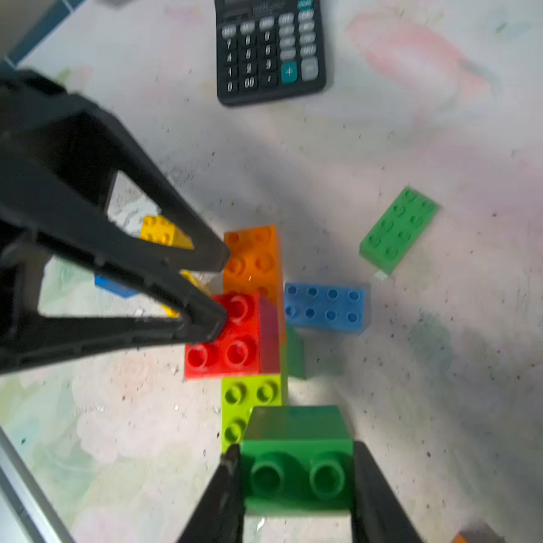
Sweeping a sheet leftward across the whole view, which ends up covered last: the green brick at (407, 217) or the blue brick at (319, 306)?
the blue brick

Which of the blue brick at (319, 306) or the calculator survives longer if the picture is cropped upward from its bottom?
the calculator

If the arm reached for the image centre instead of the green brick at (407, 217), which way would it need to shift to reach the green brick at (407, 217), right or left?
right

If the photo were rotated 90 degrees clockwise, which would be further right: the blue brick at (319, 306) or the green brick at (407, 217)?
the green brick

